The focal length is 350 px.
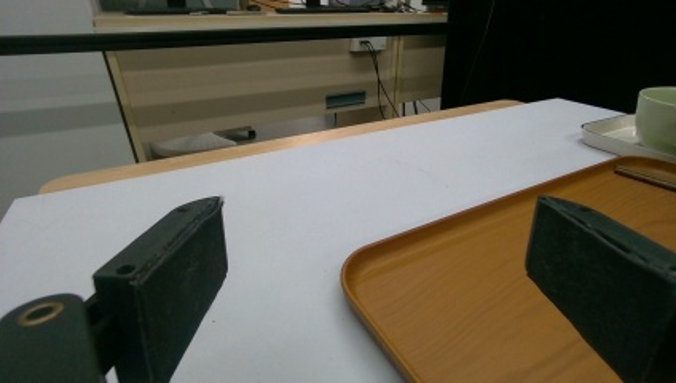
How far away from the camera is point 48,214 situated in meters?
0.29

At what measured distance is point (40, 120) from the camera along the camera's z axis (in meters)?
1.05

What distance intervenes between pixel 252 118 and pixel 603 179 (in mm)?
1275

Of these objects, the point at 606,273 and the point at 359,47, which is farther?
the point at 359,47

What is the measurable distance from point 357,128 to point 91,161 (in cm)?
106.0

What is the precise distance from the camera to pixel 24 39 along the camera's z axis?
763mm

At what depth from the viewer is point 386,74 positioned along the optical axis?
159.6 centimetres

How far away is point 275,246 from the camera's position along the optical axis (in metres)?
0.25

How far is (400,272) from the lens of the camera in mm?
221

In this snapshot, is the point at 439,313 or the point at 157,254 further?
the point at 439,313

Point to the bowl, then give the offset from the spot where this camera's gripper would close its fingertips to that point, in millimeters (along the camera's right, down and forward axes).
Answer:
(657, 118), offset (323, -82, 244)

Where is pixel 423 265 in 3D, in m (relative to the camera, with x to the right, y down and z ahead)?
(0.057, 0.049, 0.226)

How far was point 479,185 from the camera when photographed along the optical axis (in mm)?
330

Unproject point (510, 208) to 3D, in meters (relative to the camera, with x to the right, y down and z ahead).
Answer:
(0.144, 0.014, 0.285)

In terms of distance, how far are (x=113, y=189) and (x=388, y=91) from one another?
4.826 ft

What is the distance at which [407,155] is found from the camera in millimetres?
398

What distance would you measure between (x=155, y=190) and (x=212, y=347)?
0.667 feet

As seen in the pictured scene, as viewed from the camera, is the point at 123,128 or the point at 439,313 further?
the point at 123,128
